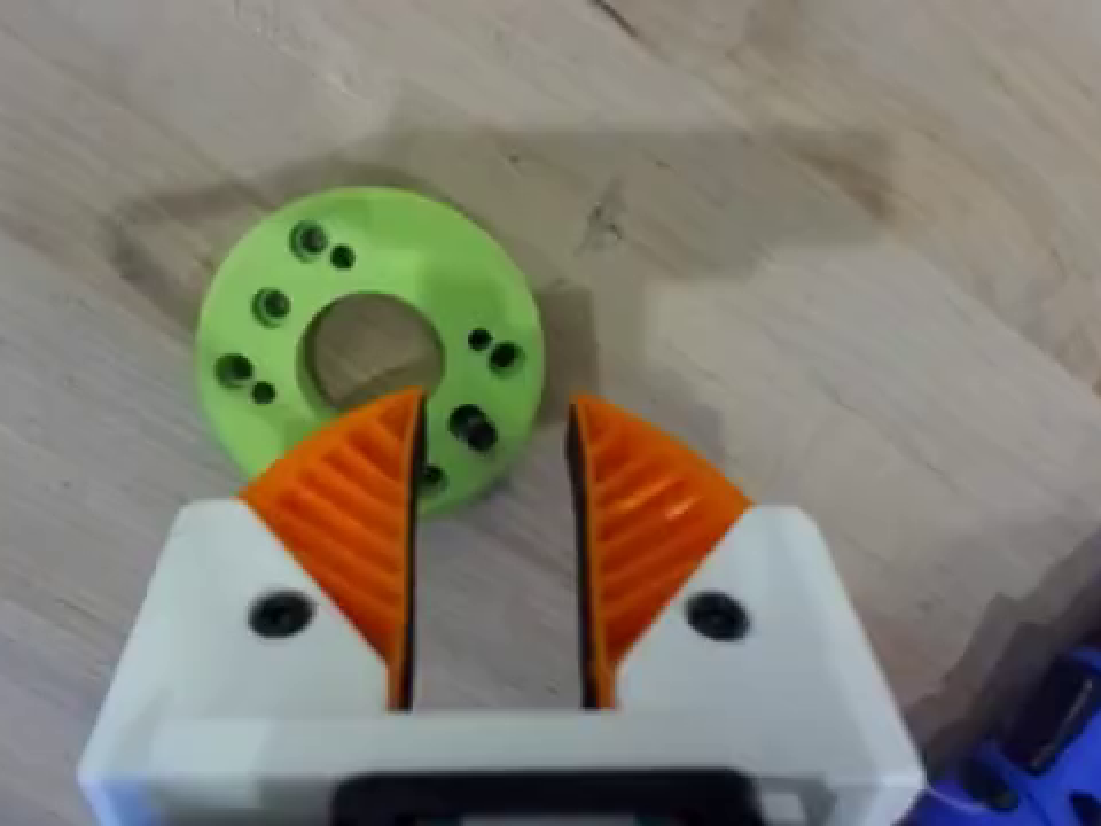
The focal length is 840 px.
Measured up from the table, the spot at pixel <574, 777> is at 16.0cm.
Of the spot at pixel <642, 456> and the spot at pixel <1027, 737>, the spot at pixel <1027, 737> is lower.
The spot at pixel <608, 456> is 10.0cm above the table.
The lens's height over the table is 23.2cm.
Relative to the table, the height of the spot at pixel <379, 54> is 0.0cm.
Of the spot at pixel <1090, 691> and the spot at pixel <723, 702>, the spot at pixel <723, 702> is higher.
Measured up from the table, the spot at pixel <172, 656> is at 13.8cm.
